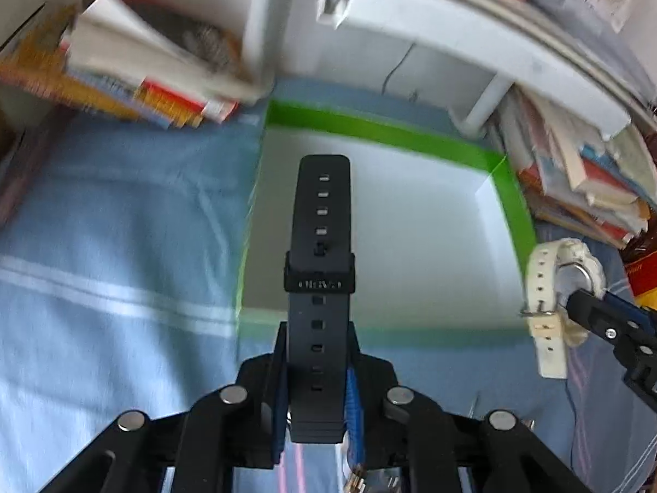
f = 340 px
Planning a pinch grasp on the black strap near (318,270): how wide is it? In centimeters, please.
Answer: 1.7 centimeters.
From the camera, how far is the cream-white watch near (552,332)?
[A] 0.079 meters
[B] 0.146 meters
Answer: [B]
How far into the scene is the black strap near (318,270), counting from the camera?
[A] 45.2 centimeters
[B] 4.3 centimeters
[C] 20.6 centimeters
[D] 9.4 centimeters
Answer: [D]
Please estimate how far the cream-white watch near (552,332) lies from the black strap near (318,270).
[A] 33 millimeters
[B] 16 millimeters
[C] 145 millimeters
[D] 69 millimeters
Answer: [C]
